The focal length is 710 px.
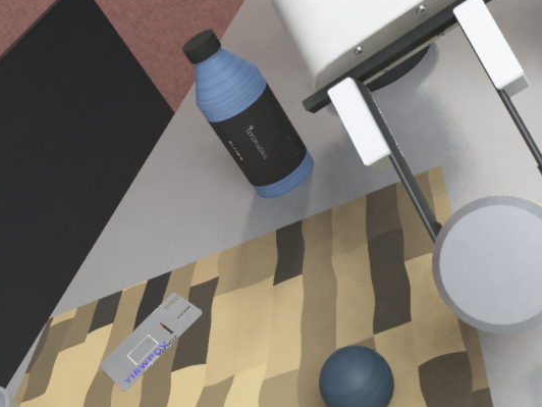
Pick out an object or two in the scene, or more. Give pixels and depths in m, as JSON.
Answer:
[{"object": "card", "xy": [150, 341], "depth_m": 0.570}, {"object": "can", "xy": [506, 263], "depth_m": 0.264}, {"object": "bottle", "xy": [248, 117], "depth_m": 0.595}]

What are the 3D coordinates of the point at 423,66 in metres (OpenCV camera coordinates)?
(0.147, -0.131, 0.683)

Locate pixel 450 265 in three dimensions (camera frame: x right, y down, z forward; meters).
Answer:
(0.070, 0.024, 0.273)

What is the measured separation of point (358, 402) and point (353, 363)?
2.1 cm

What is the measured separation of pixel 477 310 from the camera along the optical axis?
0.27m

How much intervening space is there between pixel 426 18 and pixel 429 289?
0.19 m

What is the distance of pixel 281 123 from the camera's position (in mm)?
615

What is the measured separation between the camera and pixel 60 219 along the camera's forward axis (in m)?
1.12

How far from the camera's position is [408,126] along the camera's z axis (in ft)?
2.02

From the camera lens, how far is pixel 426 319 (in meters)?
0.44

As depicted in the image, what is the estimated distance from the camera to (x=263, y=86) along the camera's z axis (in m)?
0.60

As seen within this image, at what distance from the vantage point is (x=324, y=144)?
669 mm

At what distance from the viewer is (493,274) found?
266 mm

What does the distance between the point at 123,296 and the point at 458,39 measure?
15.82 inches
